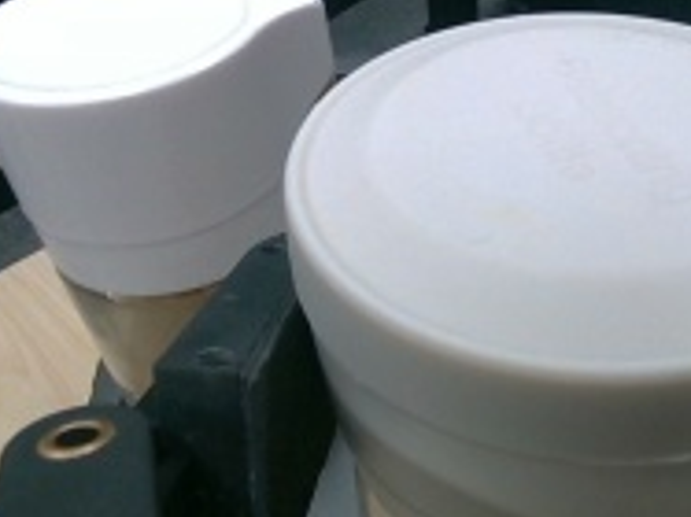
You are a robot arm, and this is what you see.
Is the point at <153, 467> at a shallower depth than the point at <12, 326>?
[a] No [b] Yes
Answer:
[b]
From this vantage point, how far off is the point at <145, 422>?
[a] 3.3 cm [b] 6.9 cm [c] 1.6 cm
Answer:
[b]
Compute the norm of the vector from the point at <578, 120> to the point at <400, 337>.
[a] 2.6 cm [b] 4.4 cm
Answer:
[a]
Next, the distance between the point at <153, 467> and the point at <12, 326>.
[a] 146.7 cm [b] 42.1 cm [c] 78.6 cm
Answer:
[b]
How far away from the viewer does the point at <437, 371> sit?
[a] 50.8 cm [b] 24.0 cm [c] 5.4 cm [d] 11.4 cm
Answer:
[c]
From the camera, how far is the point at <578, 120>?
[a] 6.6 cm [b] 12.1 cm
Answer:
[a]
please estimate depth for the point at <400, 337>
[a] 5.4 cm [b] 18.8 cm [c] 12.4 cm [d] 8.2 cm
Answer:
[a]
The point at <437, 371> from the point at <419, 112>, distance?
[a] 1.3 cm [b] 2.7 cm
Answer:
[b]
